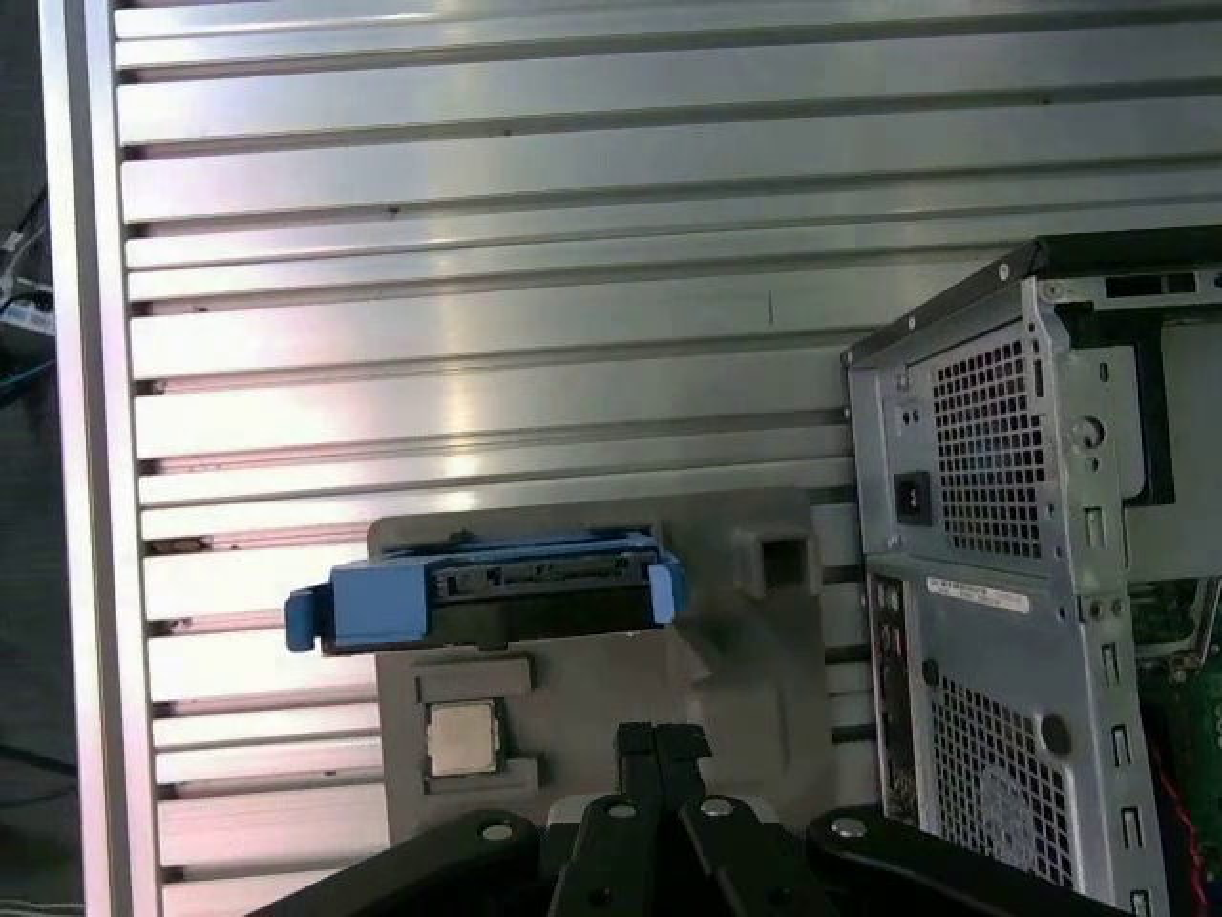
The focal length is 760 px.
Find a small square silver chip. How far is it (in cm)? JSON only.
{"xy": [461, 734], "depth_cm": 35.5}
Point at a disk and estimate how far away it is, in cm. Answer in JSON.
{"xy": [506, 583], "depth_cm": 22.2}
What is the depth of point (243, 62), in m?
0.39
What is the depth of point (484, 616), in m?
0.22
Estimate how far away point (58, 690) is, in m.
1.17
